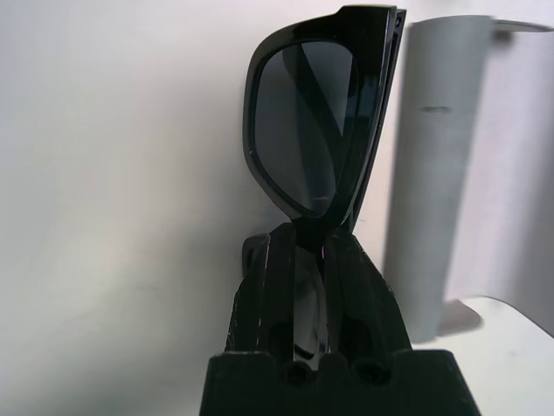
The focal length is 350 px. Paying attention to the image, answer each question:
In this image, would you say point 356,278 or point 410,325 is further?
point 410,325

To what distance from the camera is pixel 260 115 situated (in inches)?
5.14

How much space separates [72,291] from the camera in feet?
0.479

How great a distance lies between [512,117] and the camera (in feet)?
0.568

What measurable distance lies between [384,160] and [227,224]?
0.263 feet

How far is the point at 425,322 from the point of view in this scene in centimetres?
17.3

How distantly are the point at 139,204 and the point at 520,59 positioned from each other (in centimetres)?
18.7

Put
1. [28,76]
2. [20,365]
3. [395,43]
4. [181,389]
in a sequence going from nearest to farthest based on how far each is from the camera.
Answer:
1. [395,43]
2. [28,76]
3. [20,365]
4. [181,389]

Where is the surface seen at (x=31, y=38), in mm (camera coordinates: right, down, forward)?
(-82, -57, 113)

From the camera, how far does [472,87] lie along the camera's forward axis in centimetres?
13.5

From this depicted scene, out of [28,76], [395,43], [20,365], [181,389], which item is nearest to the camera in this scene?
[395,43]

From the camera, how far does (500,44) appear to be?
6.27 inches

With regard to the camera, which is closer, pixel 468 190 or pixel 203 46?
pixel 203 46

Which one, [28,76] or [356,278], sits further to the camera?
[28,76]

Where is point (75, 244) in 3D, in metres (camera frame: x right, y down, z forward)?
(-0.083, 0.015, 0.140)

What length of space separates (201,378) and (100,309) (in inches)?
2.62

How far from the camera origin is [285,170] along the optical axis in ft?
0.424

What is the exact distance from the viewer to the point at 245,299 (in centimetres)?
8.9

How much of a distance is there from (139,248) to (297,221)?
0.072 metres

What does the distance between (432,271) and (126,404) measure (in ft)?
0.550

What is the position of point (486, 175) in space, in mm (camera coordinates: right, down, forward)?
(111, -17, 183)

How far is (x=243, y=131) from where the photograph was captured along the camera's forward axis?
14.1 centimetres

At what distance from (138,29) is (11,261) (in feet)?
0.340
